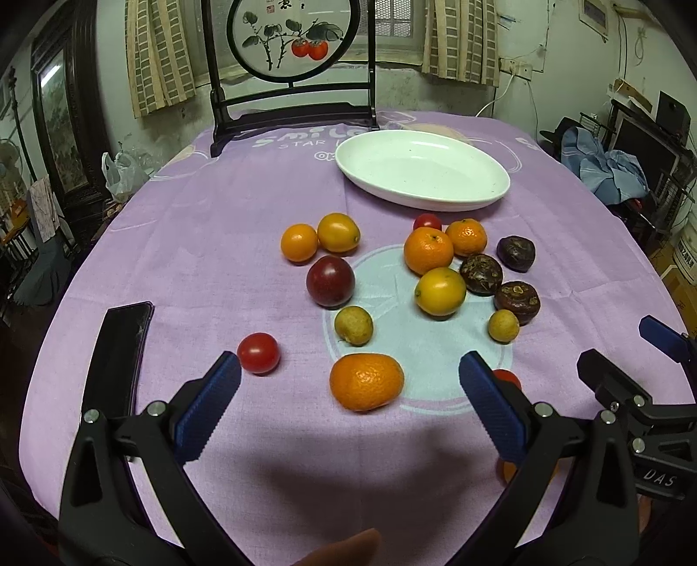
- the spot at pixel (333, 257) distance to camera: 8.2 inches.
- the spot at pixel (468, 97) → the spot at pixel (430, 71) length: 10.3 inches.
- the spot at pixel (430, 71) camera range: 31.3 inches.
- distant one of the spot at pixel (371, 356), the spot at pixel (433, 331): The spot at pixel (433, 331).
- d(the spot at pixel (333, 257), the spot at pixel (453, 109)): 47.1 inches.
